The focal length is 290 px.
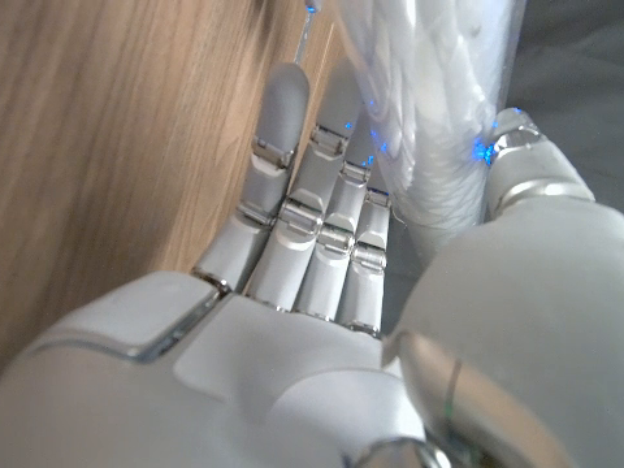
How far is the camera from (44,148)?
12.9cm

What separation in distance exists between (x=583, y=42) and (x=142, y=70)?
0.819m

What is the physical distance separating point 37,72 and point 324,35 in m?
0.396

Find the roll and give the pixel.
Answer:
(441, 104)

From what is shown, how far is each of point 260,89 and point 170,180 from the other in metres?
0.140

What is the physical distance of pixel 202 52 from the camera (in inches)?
7.99

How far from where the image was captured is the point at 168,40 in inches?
6.87

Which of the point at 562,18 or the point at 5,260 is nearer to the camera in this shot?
the point at 5,260

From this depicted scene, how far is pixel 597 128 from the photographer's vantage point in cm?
54.2

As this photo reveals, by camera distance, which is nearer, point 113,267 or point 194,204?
point 113,267

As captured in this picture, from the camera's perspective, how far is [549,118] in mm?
557

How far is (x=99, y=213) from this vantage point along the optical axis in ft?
0.519

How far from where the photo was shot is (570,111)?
0.552 metres

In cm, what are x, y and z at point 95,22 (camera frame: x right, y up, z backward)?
(-9.1, 8.3, -13.6)

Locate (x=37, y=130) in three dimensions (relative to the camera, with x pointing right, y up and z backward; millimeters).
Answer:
(-105, 37, -125)

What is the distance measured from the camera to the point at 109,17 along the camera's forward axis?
14.2 centimetres

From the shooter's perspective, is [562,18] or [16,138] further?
[562,18]

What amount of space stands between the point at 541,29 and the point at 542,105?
0.152m
